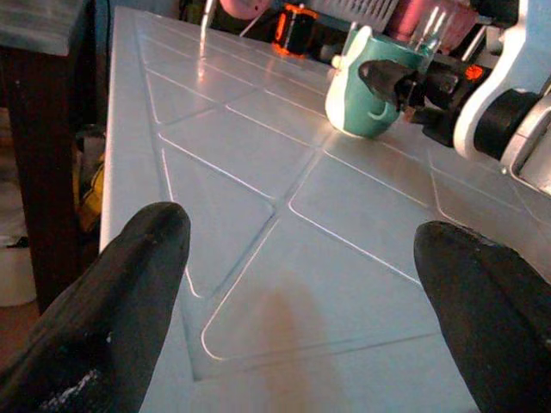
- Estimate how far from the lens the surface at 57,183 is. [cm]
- Roughly 48 centimetres
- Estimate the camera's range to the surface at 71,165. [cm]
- Roughly 47 centimetres
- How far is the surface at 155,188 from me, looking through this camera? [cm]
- Roughly 20 centimetres
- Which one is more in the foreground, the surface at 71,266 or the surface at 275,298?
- The surface at 275,298
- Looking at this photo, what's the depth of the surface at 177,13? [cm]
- Roughly 96 centimetres
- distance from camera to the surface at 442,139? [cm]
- Roughly 26 centimetres
